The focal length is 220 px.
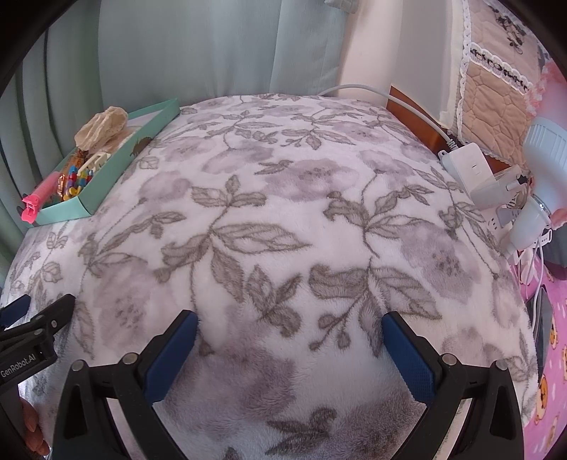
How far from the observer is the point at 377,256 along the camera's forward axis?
13.0 cm

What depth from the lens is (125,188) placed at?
18.2 centimetres

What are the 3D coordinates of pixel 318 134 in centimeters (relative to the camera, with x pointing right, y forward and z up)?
(3.6, 23.3, 13.8)

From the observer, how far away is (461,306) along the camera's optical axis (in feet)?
0.349

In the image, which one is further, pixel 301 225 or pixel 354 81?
pixel 354 81

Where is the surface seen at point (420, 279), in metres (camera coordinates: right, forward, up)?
(0.085, 0.120, -0.019)

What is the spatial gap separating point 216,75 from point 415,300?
460mm

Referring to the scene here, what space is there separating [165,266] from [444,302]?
0.181m

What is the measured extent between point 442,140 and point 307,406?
1.111 ft

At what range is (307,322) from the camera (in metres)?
0.106

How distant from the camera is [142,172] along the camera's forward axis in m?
0.197

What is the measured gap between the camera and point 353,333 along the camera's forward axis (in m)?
0.102

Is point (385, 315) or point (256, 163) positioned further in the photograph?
point (256, 163)

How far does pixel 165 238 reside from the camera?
0.139m

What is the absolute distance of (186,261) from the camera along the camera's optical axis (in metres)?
0.128

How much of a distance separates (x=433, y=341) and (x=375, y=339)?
0.038 m
